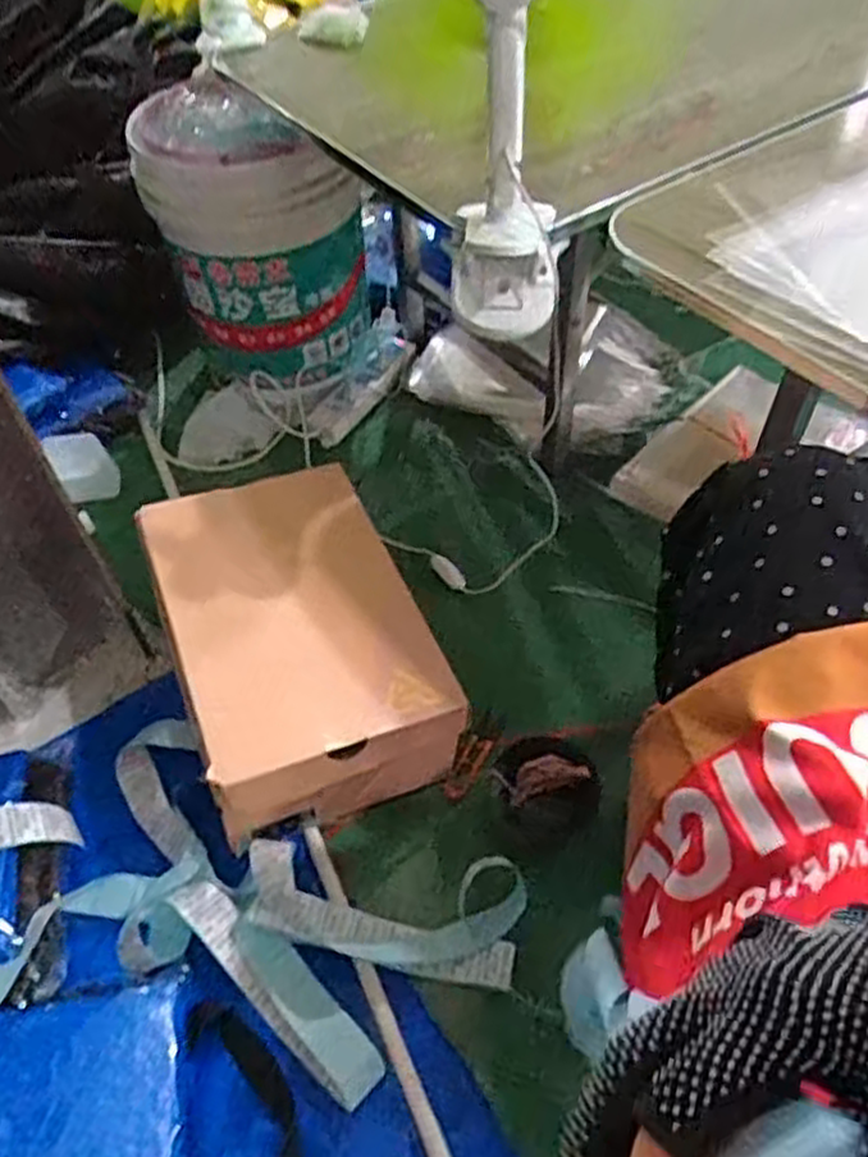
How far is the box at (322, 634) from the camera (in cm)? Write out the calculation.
Endpoints: (261, 479), (353, 815)
Real size: about 37.9 cm
Size in the image = sqrt((353 - 261)^2 + (815 - 479)^2) = 348 px
Focal length: about 860 px
Distance = focal length * real size / size in the image = 860 * 37.9 / 348 = 93.7 cm
